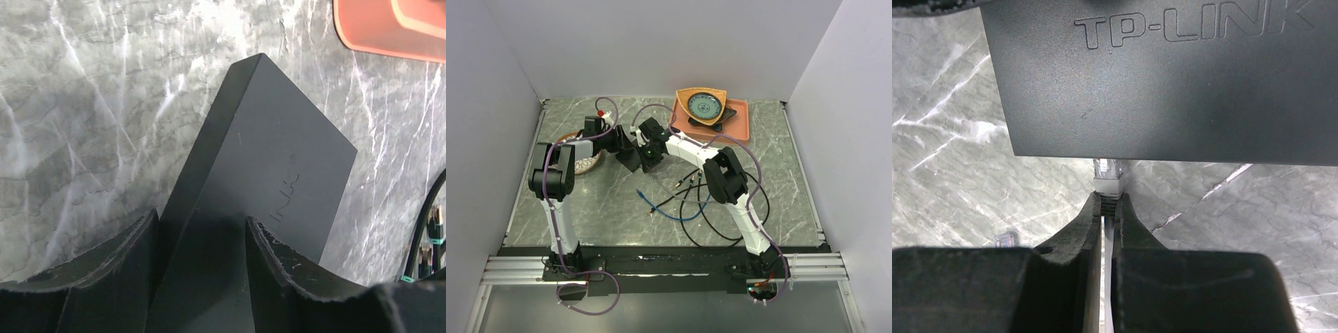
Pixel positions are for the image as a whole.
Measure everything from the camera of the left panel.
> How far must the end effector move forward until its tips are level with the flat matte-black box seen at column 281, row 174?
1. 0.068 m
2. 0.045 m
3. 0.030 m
3
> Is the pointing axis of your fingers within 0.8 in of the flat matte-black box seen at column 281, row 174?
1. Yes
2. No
2
